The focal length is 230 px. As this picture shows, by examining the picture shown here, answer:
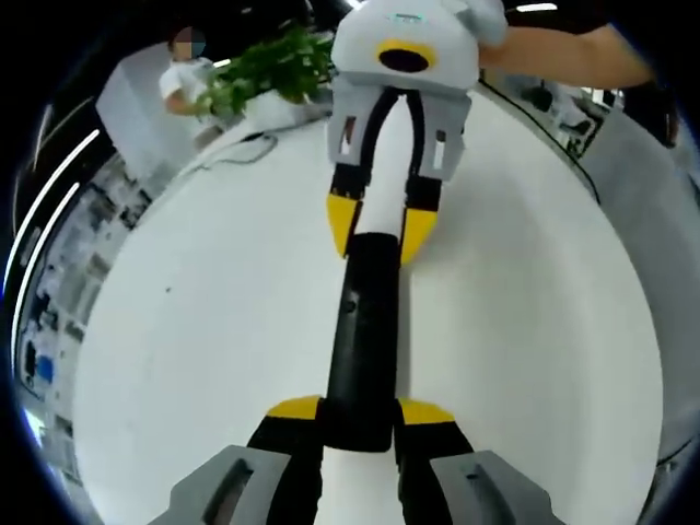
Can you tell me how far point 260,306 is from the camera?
0.205 m

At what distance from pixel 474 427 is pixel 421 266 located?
0.133 meters

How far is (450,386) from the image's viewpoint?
0.136 meters

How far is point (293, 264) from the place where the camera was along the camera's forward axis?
224 millimetres

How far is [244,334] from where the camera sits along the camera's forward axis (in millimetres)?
193

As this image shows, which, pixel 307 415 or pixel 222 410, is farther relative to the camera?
pixel 222 410

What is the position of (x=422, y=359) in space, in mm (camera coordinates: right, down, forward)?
(42, 55, 151)

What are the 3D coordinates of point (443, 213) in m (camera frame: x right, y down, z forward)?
(0.083, -0.067, 0.218)

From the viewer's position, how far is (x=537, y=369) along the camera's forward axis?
0.405 ft

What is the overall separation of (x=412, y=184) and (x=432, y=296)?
3.36 inches

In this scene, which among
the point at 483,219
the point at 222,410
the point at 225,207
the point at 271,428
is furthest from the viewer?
the point at 225,207

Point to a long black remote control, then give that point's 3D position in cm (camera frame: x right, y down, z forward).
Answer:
(363,339), at (0.1, 3.3, 12.6)

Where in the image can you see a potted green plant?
[263,71]

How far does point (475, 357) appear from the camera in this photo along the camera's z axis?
142mm

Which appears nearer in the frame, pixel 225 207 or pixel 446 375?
pixel 446 375

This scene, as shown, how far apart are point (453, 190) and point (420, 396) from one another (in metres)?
0.213

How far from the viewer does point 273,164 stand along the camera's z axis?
37.0 cm

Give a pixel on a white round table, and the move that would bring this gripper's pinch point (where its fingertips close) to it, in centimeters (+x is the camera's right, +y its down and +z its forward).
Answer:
(198, 328), offset (-17.9, 0.3, 8.4)

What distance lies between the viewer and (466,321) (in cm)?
15.8

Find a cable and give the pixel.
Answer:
(248, 162)

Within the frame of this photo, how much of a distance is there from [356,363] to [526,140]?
44.6 centimetres
